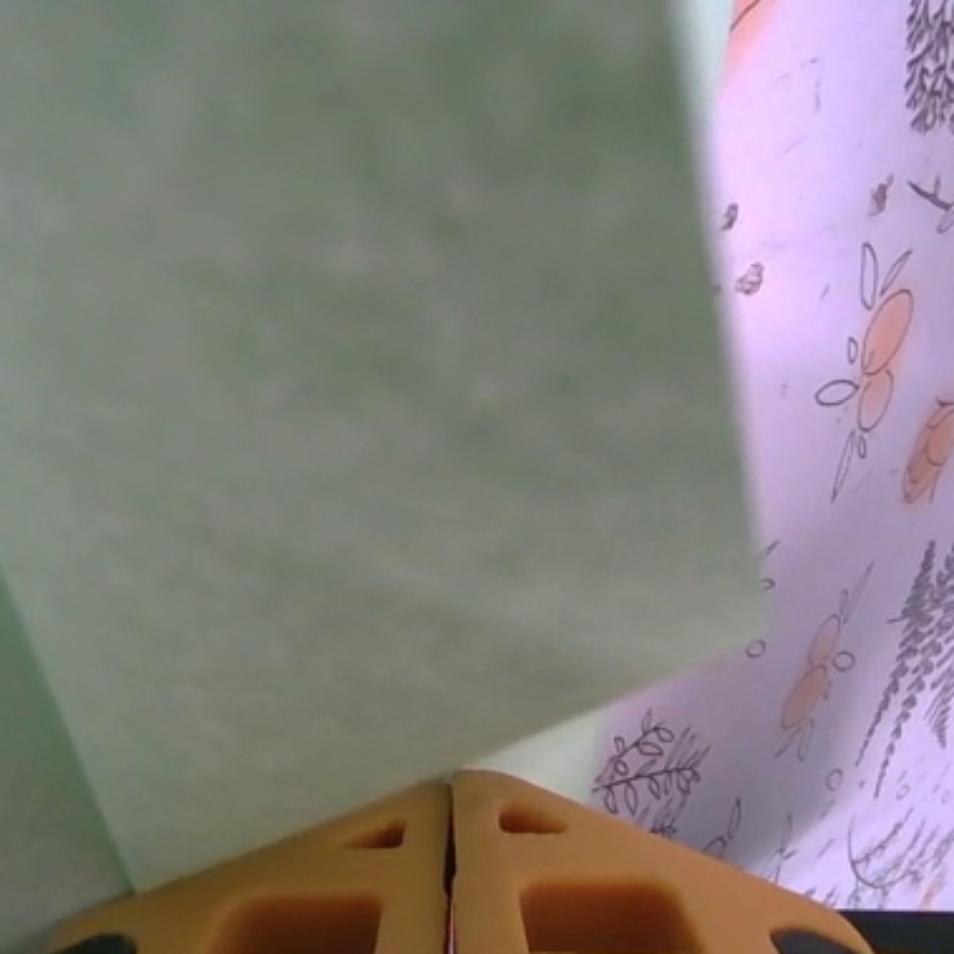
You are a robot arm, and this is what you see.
In the gripper frame, what's the up/down move from the current aim to the paper at (273, 190)? (in inches) Up by 2.4in
Check: the paper at (273, 190) lies to the left of the end effector? Yep
How much distance separates the camera from the paper at (273, 190)? (in inches) Roughly 2.2in
